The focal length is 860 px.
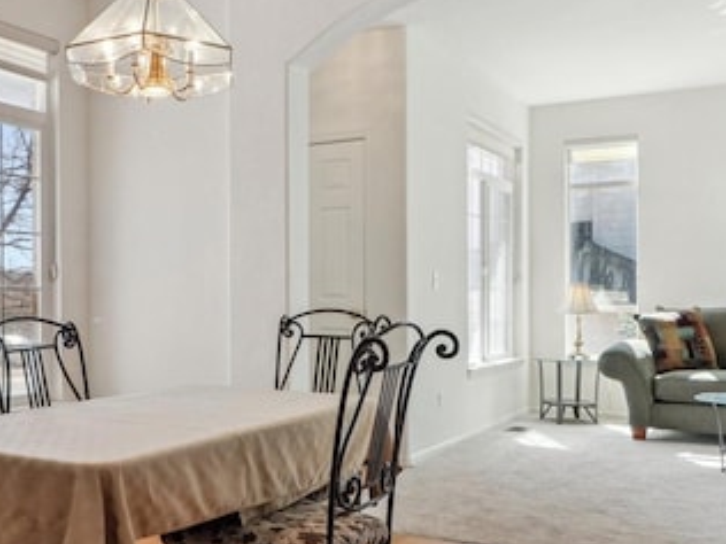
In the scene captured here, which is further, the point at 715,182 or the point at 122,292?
the point at 715,182

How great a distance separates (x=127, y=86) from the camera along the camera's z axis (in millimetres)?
2677

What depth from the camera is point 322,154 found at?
6.04 meters

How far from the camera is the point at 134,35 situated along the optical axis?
2.48 metres

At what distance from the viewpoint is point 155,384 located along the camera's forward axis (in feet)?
15.9

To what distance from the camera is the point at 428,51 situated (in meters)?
6.14

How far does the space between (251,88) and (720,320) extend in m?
4.64

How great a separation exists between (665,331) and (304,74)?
399 centimetres

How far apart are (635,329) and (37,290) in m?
5.37

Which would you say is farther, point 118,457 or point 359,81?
point 359,81

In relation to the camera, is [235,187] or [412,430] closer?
[235,187]

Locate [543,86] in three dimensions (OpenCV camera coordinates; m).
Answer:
(1.50, -1.58, 7.69)

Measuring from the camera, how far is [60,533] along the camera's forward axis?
182 cm

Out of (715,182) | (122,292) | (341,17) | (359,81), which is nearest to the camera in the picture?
(341,17)

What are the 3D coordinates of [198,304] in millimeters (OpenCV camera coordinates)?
(-921, 179, 4727)

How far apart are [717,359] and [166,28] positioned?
19.3ft

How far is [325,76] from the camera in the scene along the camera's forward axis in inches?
237

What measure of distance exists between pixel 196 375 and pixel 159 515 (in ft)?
9.22

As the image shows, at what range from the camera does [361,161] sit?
588cm

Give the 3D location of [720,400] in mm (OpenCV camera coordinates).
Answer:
(2178, 802, 5702)

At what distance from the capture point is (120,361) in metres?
4.90

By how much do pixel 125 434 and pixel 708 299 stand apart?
6695mm

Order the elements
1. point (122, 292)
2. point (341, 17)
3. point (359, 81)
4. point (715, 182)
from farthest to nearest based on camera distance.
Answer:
point (715, 182), point (359, 81), point (122, 292), point (341, 17)
